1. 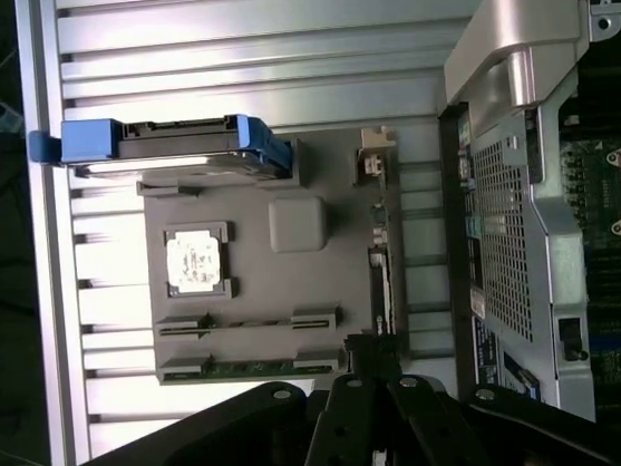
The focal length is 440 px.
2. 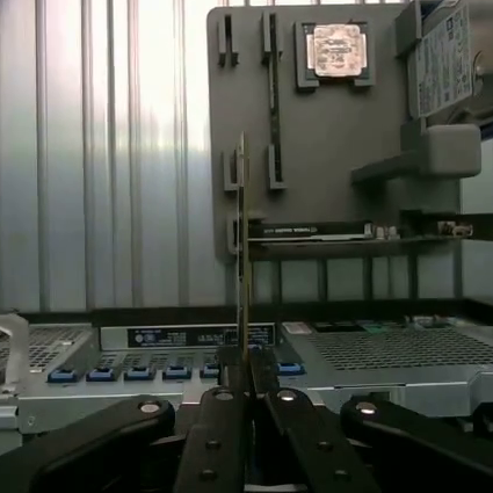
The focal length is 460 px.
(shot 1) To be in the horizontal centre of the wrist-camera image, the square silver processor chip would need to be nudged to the right.
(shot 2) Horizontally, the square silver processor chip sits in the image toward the right.
